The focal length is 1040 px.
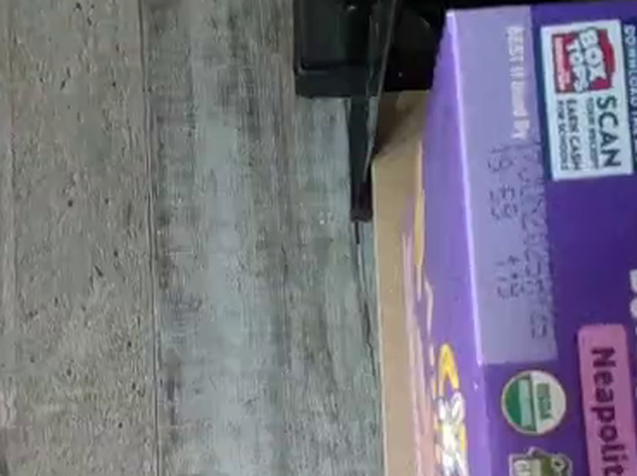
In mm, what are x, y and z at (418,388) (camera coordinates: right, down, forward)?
(26, 39, 264)

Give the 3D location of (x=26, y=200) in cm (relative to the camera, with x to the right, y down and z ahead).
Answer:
(-12.2, -1.5, 44.1)

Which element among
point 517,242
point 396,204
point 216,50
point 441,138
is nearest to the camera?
point 517,242

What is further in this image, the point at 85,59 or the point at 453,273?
the point at 85,59

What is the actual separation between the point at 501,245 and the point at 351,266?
0.910 ft

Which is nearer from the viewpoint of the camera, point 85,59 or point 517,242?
point 517,242

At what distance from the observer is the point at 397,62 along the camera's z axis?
1.170ft

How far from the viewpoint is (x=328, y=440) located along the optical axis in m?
0.42

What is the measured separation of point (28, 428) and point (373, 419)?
0.462 feet

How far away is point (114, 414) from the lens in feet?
1.39

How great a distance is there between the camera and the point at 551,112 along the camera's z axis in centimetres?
16.4

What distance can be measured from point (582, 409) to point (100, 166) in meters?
0.32

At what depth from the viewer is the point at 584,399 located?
0.16 m

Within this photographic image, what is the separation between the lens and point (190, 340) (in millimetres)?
430

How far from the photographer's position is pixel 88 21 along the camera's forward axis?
456 mm

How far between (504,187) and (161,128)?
11.94 inches

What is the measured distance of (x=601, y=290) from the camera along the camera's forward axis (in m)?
0.16

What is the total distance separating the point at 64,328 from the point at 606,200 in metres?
0.31

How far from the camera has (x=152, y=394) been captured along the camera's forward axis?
1.397 ft

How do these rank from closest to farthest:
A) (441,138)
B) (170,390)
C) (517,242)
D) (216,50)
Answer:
(517,242), (441,138), (170,390), (216,50)

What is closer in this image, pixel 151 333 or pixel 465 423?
pixel 465 423

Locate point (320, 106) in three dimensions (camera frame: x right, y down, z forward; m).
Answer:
(0.001, -0.056, 0.452)

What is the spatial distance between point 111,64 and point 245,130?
0.06 m
